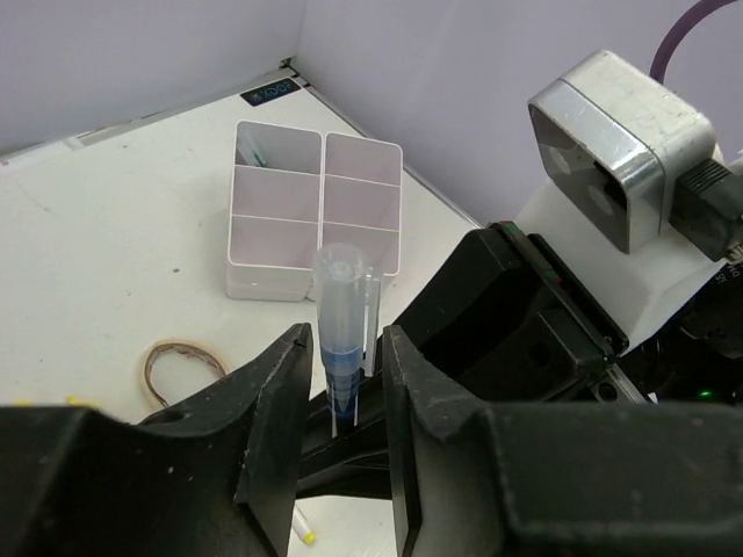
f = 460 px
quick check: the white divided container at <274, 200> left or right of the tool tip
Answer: left
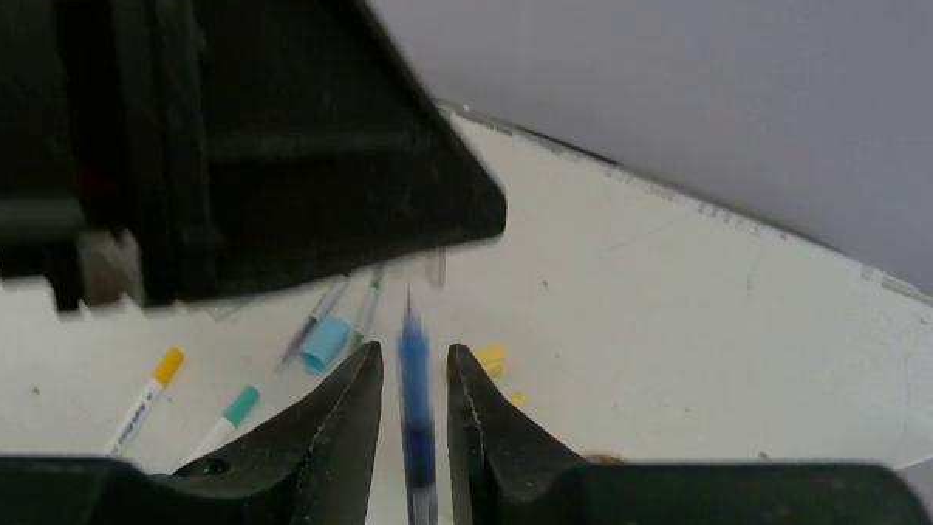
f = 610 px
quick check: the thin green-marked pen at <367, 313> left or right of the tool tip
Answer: left
